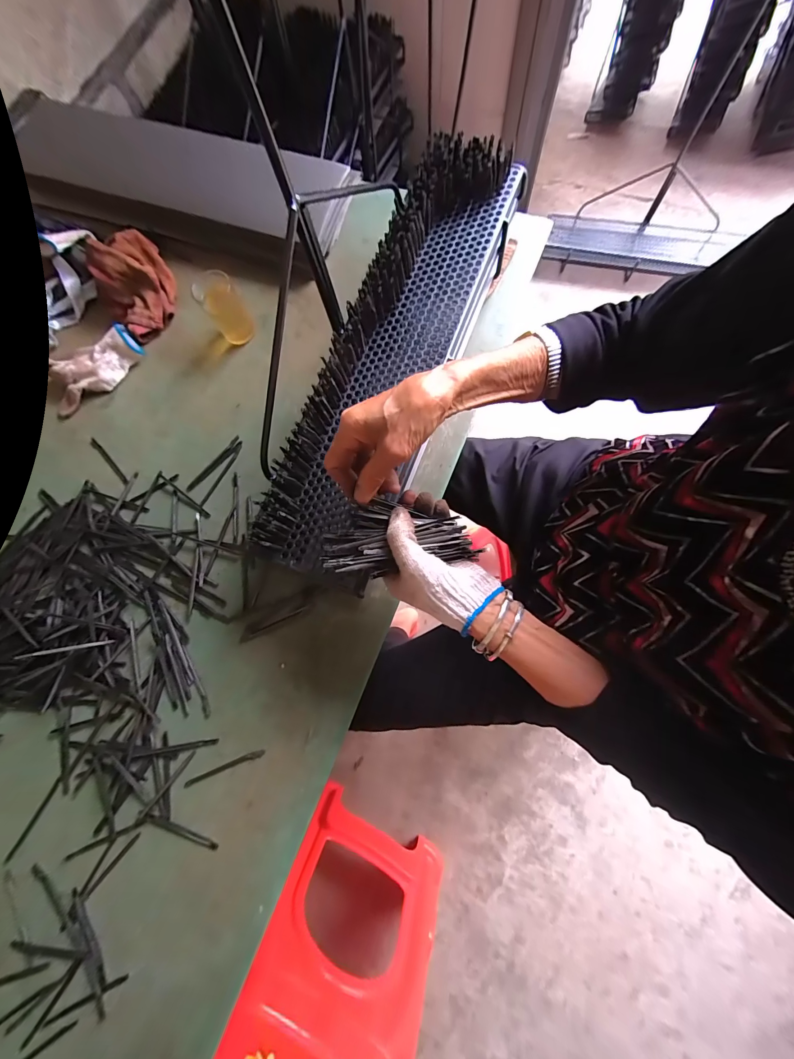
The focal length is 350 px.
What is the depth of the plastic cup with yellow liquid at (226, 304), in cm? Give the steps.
Edges: (200, 273), (249, 341)
Physical span ≈ 12.9 cm
Apparent span = √((249 - 200)² + (341 - 273)²) = 84 px
Distance from the camera = focal length × physical span / apparent span = 350 × 12.9 / 84 = 53.8 cm
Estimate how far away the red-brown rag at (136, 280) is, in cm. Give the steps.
Edges: (89, 239), (149, 341)
Physical span ≈ 19.3 cm
Apparent span = √((149 - 89)² + (341 - 239)²) = 118 px
Distance from the camera = focal length × physical span / apparent span = 350 × 19.3 / 118 = 57.2 cm
